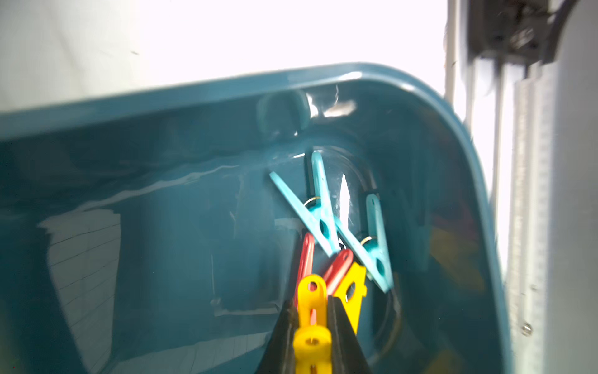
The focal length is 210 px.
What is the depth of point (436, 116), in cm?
7.8
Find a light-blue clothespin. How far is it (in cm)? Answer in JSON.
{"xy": [372, 252], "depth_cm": 12.7}
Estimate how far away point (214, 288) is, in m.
0.116
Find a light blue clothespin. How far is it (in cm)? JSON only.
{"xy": [316, 217], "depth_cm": 12.1}
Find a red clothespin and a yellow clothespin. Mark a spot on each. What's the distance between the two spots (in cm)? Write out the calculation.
Red clothespin: at (306, 261), depth ≈ 12.3 cm
Yellow clothespin: at (356, 274), depth ≈ 12.5 cm
Offset across the image ≈ 3.0 cm
Depth offset = 12.5 − 12.3 = 0.2 cm
Distance = √(offset across the image² + depth offset²) = √(3.0² + 0.2²) = 3.0 cm
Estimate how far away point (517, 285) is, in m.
0.182
